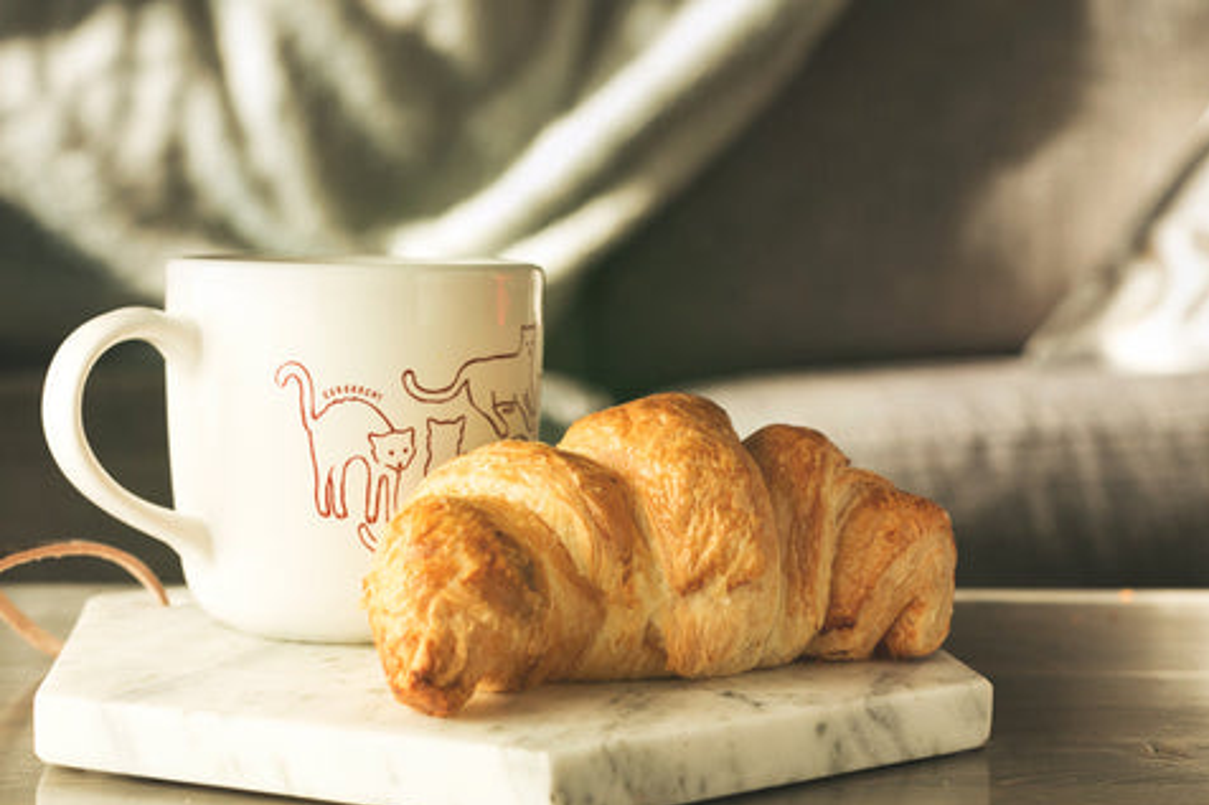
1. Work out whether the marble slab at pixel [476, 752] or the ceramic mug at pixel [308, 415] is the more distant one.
Between the marble slab at pixel [476, 752] and the ceramic mug at pixel [308, 415], the one lying at greater depth is the ceramic mug.
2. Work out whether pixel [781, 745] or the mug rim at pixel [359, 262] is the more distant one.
Between pixel [781, 745] and the mug rim at pixel [359, 262], the one lying at greater depth is the mug rim at pixel [359, 262].
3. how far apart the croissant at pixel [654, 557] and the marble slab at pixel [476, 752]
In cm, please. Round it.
The 3D distance between the croissant at pixel [654, 557] and the marble slab at pixel [476, 752] comes to 8 centimetres.
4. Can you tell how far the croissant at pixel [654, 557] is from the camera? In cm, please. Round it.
From the lens, the croissant at pixel [654, 557] is about 54 centimetres away.
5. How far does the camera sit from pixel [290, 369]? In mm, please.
Relative to the camera, pixel [290, 369] sits at a depth of 562 millimetres.
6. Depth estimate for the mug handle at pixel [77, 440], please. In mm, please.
From the lens, the mug handle at pixel [77, 440] is about 566 millimetres away.
